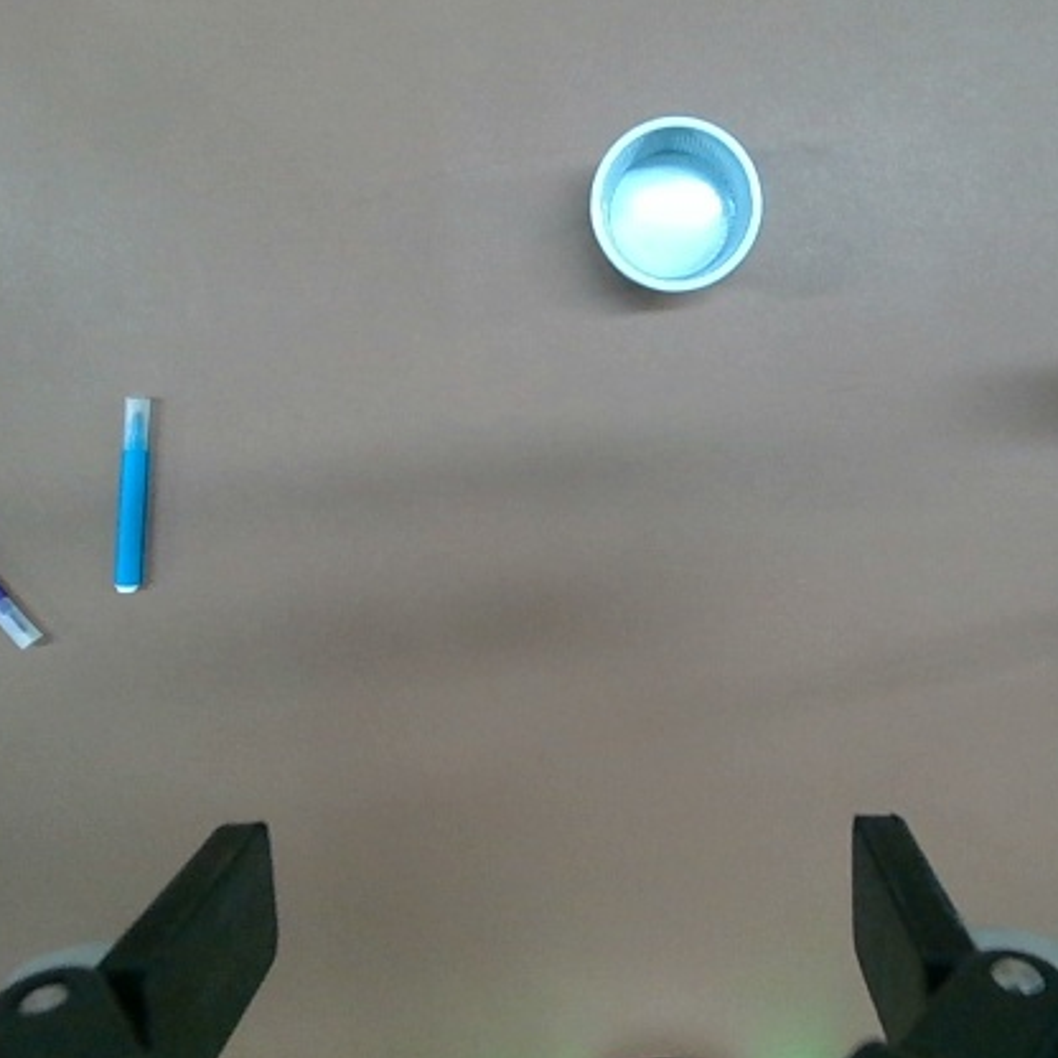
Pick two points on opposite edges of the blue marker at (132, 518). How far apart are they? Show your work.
Real span ~ 12.9 cm
Endpoints: (128, 591), (139, 398)
Apparent span = sqrt((139 - 128)**2 + (591 - 398)**2) = 193 px
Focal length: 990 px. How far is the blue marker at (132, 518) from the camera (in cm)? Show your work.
Depth = focal length * real span / apparent span = 990 * 12.9 / 193 = 66.2 cm
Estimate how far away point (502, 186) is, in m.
0.610
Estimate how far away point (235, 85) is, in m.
0.604
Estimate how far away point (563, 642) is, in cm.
66.2
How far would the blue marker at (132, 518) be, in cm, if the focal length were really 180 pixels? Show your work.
Depth = focal length * real span / apparent span = 180 * 12.9 / 193 = 12.0 cm
